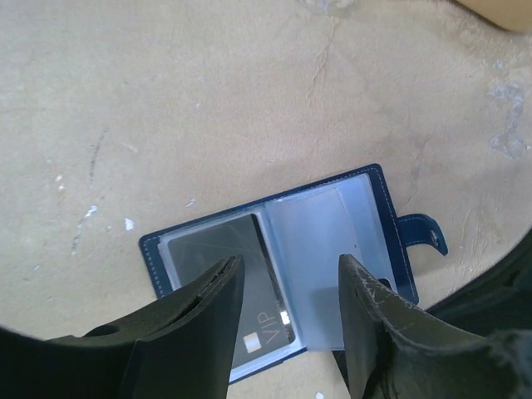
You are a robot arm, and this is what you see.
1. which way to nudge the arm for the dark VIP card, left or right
left
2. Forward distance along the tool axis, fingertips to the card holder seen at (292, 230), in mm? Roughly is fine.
55
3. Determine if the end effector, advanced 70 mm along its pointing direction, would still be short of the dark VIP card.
no
